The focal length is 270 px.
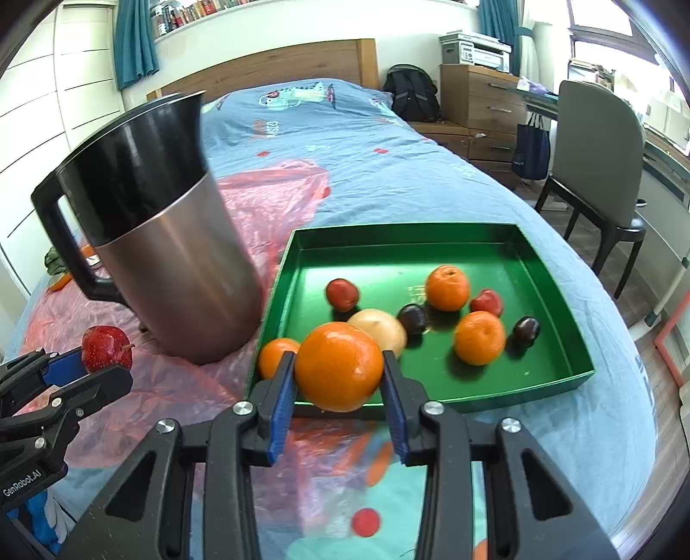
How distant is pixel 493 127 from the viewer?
47.44 inches

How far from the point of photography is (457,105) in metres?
1.23

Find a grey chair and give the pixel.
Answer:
(599, 172)

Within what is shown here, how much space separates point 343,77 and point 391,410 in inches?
70.60

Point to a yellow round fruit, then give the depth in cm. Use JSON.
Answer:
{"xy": [383, 329], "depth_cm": 19.7}

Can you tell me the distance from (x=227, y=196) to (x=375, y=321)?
1.497ft

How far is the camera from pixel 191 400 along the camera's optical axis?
187 mm

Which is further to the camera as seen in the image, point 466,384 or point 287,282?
point 287,282

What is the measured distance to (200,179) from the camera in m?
0.17

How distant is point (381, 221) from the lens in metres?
0.37

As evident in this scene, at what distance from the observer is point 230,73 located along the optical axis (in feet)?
3.79

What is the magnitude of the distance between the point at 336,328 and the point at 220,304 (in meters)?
0.15

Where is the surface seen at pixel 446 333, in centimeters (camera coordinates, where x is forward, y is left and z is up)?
(23.0, -10.2, -4.1)

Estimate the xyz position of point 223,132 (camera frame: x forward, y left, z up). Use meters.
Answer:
(0.917, 0.488, 0.669)

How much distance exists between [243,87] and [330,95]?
0.68m

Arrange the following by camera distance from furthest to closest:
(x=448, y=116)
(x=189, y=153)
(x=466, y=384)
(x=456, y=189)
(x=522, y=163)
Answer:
(x=448, y=116), (x=522, y=163), (x=456, y=189), (x=466, y=384), (x=189, y=153)

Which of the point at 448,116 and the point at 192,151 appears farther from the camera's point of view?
the point at 448,116

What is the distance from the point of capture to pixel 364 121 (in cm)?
98.4

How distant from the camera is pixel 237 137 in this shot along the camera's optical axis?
926 millimetres
